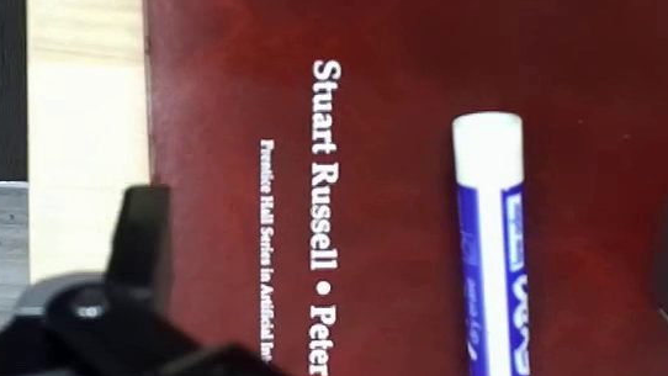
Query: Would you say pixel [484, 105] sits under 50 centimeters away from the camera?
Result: Yes.
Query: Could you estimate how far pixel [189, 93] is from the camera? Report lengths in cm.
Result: 26 centimeters.
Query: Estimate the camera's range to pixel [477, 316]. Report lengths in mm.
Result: 273 millimeters.
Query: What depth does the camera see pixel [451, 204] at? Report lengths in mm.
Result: 276 millimeters.
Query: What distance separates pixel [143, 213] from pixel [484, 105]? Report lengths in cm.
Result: 15 centimeters.
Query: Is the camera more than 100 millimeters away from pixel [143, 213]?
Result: Yes.
